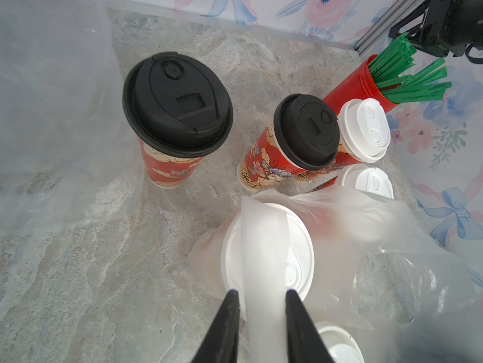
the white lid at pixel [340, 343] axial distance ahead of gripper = 3.9 cm.
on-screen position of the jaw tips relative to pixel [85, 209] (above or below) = Below.
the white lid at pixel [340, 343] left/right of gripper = Right.
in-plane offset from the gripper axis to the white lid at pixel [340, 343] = Right 6.4 cm / down 11.3 cm.
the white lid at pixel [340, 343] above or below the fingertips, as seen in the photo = Below.
